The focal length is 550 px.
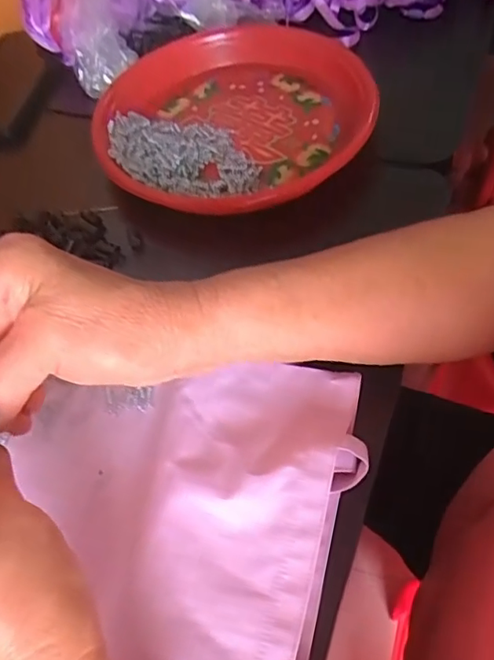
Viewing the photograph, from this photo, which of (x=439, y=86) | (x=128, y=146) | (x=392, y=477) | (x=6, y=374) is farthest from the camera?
(x=439, y=86)

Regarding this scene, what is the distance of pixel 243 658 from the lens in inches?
9.55

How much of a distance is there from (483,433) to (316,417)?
11.36 inches

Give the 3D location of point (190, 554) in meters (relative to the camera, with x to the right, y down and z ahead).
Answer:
(-0.029, 0.117, 0.278)

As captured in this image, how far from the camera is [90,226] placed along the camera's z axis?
459mm

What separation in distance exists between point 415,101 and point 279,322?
1.27 m

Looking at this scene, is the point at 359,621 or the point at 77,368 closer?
the point at 77,368

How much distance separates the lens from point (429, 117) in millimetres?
1434

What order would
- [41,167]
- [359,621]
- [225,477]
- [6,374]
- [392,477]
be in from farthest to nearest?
[359,621]
[41,167]
[392,477]
[225,477]
[6,374]

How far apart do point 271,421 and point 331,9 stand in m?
0.48

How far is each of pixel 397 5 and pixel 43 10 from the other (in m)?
0.35

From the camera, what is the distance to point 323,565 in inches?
10.93

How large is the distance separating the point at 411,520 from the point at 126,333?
1.365 feet

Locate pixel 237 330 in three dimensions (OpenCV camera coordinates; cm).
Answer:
(-0.4, 0.1, 27.4)

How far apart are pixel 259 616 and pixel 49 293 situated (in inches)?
6.93

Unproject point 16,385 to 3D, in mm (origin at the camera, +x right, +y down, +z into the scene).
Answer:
(-100, 25, 246)

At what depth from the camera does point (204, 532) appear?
0.930 ft

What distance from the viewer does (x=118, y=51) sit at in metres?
0.55

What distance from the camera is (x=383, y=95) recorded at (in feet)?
4.41

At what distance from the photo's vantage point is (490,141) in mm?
1235

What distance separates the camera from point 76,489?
1.072 feet

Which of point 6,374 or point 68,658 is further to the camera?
point 6,374

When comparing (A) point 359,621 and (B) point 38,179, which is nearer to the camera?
(B) point 38,179
